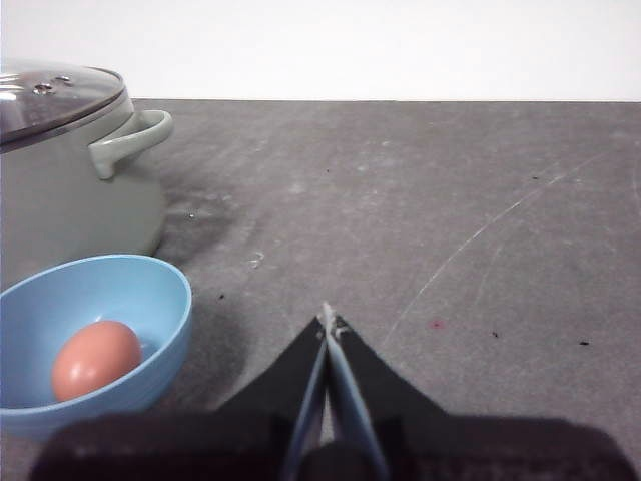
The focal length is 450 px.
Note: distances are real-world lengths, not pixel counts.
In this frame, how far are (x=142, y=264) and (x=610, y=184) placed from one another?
440 mm

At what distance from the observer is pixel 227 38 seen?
2.479 ft

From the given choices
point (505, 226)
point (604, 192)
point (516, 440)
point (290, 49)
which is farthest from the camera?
point (290, 49)

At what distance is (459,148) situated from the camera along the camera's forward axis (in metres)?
0.557

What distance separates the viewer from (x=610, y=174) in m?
0.473

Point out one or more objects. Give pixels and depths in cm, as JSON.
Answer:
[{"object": "steamer", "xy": [71, 191], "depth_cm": 28.2}, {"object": "plate", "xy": [150, 291], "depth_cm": 29.8}, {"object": "brown egg", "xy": [96, 359], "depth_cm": 24.2}]

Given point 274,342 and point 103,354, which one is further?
point 274,342

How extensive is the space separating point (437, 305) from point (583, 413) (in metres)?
0.109

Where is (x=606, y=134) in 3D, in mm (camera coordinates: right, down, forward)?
(347, -130, 566)

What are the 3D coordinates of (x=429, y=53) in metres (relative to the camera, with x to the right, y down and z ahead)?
(0.155, -0.286, 0.699)

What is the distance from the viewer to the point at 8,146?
0.251 m

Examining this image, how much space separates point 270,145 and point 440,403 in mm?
432

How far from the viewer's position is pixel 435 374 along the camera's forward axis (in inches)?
10.62

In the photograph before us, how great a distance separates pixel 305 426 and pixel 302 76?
741 mm

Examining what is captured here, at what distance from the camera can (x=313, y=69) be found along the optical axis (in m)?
0.751

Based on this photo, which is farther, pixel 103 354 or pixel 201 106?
pixel 201 106

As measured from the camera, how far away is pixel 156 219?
361mm

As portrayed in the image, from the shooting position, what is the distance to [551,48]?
0.658 m
